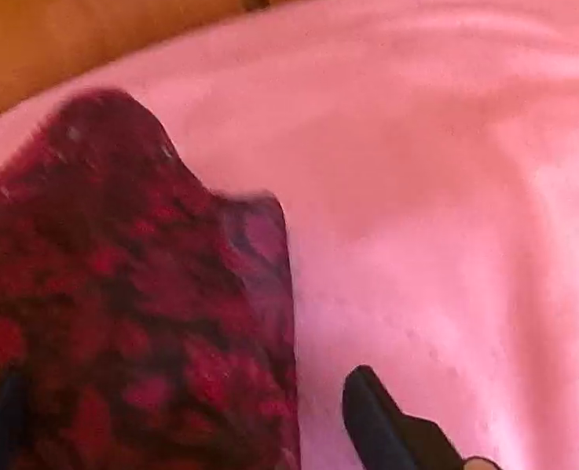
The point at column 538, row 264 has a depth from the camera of 7 inches.
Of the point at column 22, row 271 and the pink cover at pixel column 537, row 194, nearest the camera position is the point at column 22, row 271.
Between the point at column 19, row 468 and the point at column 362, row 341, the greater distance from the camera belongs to the point at column 362, row 341.
